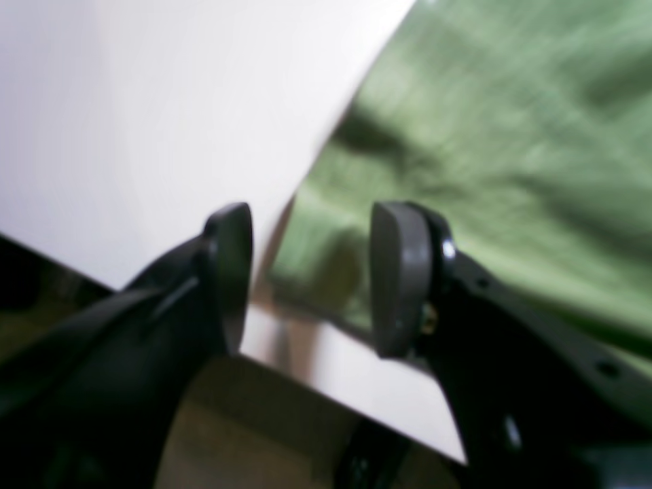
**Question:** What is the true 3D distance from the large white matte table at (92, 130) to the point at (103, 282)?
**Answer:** 6.6 centimeters

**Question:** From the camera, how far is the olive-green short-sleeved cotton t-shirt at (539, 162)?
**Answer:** 15.8 centimeters

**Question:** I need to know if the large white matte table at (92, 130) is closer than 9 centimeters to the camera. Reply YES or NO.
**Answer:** NO

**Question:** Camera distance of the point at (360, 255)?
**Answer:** 15.5 centimeters

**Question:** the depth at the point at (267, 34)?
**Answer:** 15.2 centimeters

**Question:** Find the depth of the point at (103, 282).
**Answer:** 15.8 centimeters

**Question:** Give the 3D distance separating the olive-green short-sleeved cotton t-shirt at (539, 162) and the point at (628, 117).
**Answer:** 4.2 centimeters

